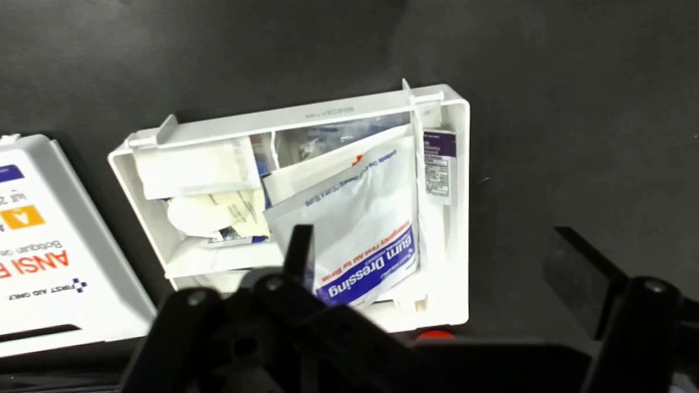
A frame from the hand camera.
the surface at (513, 205) behind the surface at (412, 85) (depth): 5.7 cm
camera-to-smaller white packet at (197, 168) distance: 27.8 cm
range to the surface at (624, 164): 32.6 cm
the surface at (566, 161) depth value: 32.4 cm
camera proximity the surface at (60, 385) vs the surface at (75, 120): the surface at (75, 120)
camera depth of the surface at (149, 132): 29.2 cm
